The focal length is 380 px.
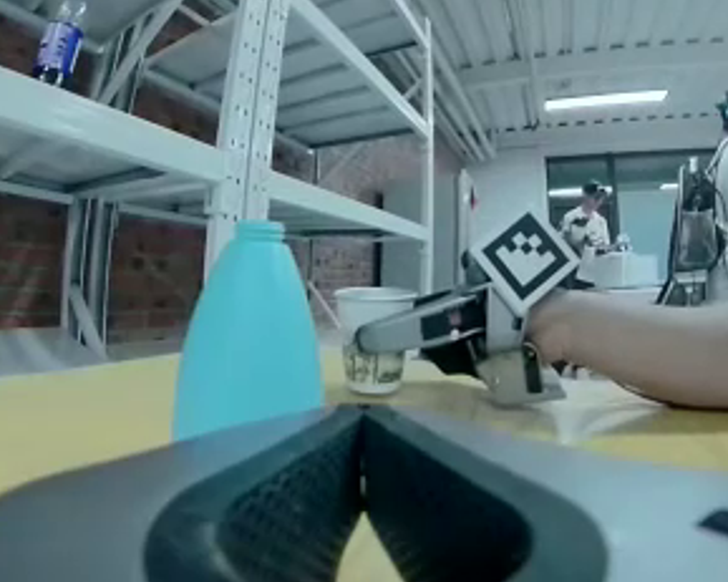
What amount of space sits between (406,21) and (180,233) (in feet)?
3.819

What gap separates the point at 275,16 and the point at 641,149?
5433 mm

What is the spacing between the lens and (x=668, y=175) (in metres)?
4.114

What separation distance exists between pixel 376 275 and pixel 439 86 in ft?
6.062

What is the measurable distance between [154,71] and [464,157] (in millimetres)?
4665

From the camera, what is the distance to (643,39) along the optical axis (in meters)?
2.387

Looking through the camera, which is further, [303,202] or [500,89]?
[500,89]

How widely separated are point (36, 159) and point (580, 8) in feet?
11.078

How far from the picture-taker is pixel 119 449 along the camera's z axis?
21.1 centimetres

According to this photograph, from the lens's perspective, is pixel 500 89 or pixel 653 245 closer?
pixel 500 89

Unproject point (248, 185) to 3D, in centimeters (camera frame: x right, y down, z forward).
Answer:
(-19.5, -17.3, 60.1)

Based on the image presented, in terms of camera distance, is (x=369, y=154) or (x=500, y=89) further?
(x=500, y=89)

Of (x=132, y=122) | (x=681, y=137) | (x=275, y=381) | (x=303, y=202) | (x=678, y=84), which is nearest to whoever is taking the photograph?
(x=275, y=381)

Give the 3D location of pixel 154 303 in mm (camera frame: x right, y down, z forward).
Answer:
(-667, 57, 1146)

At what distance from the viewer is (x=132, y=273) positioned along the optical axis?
1062 millimetres

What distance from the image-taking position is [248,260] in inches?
7.12

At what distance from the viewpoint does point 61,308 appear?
81.6cm

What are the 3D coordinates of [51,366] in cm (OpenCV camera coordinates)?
(-55.1, 15.6, 57.8)

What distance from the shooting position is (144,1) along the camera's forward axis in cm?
63.2

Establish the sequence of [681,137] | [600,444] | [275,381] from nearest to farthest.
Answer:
[275,381]
[600,444]
[681,137]

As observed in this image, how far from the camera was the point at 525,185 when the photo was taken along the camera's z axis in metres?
4.842

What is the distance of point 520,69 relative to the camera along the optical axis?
3011mm

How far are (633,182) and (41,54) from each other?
19.053 feet
